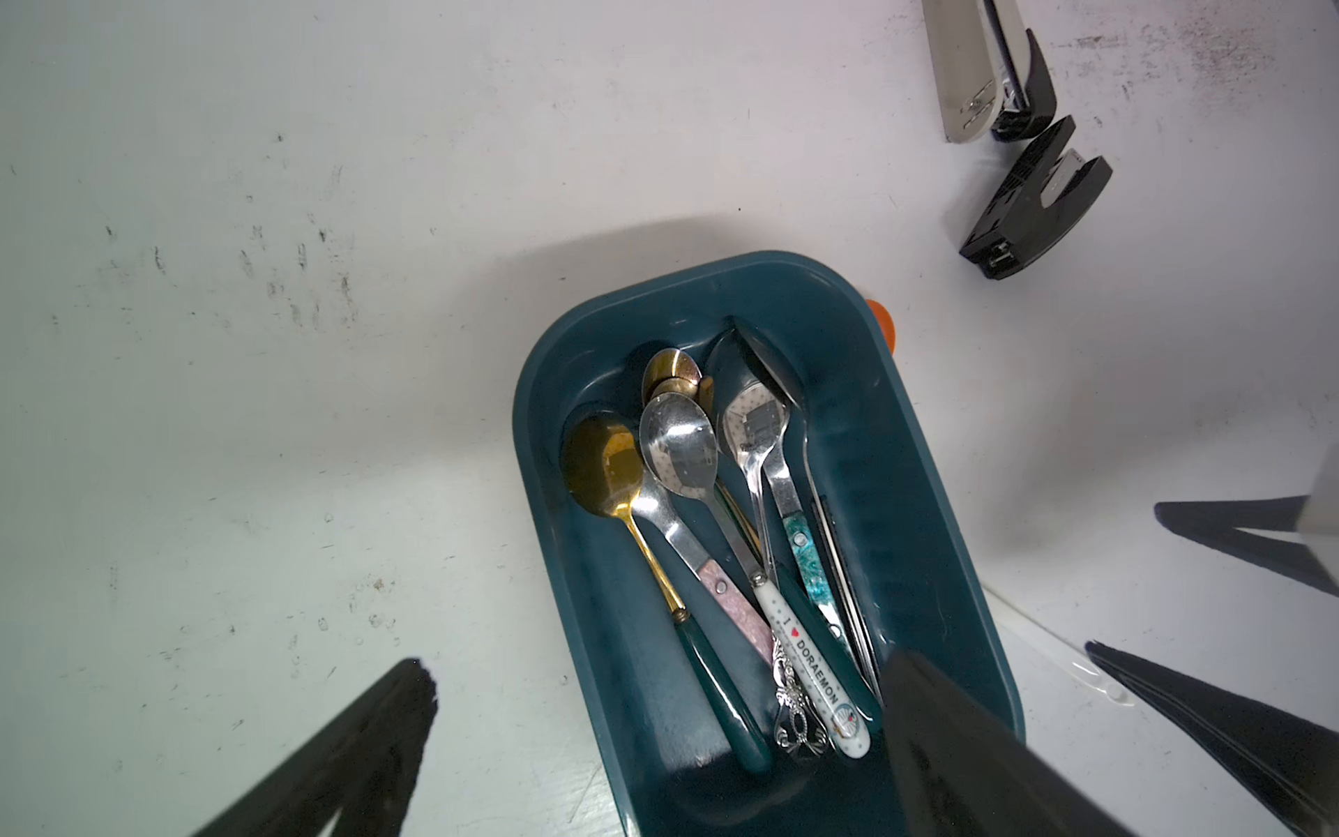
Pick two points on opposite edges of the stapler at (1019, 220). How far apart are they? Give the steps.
True size ≈ 9.3 cm
Edge pixels: (980, 267), (1078, 154)
Size in the image = √((1078 - 980)² + (267 - 154)²) = 150 px
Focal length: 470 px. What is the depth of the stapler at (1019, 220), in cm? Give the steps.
Distance from the camera = focal length · true size / size in the image = 470 · 9.3 / 150 = 29.1 cm
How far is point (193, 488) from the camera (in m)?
0.217
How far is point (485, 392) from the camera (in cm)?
24.5
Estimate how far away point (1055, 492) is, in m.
0.289
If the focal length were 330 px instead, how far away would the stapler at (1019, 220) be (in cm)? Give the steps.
Distance from the camera = focal length · true size / size in the image = 330 · 9.3 / 150 = 20.5 cm
